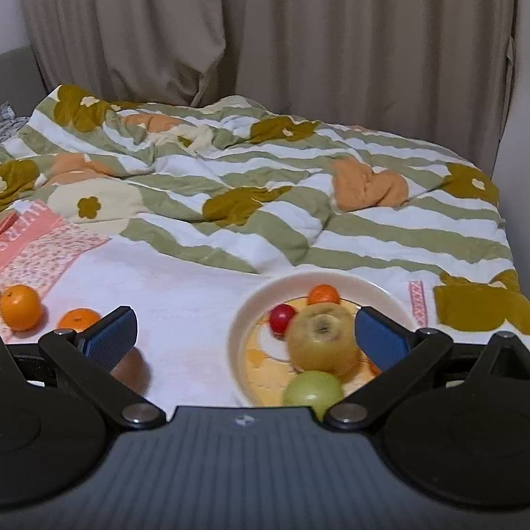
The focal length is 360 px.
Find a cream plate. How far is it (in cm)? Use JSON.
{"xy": [380, 291], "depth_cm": 36.2}
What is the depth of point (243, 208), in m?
0.814
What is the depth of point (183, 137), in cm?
112.8
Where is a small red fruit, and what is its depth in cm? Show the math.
Position in the image: (280, 317)
Endpoints: (272, 332), (287, 304)
Apparent size = √((287 − 272)² + (332 − 304)²) = 32 px
True size ≈ 3.3 cm
Depth = focal length × true size / apparent size = 360 × 3.3 / 32 = 37.1 cm
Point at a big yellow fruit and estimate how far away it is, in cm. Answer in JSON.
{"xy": [323, 338], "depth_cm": 29.1}
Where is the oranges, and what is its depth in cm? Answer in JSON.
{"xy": [21, 307], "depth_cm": 34.5}
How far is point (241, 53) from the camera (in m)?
1.291
